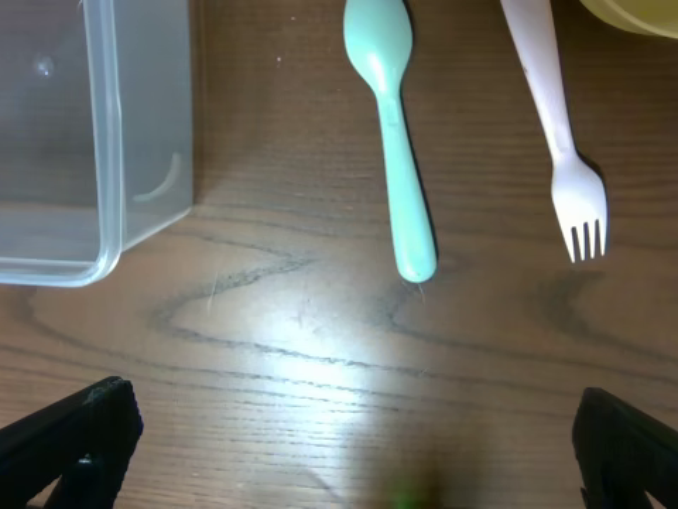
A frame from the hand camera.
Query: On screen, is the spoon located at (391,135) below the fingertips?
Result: No.
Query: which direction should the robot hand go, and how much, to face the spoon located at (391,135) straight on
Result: About 0.022 m right and 0.027 m up.
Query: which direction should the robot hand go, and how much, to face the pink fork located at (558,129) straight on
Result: About 0.105 m right and 0.032 m up.
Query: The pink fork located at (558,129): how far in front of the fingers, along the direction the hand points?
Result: It's 0.166 m.
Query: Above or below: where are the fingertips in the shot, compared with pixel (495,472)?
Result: In the shot, the fingertips are above pixel (495,472).
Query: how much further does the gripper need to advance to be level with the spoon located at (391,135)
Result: Approximately 0.175 m.
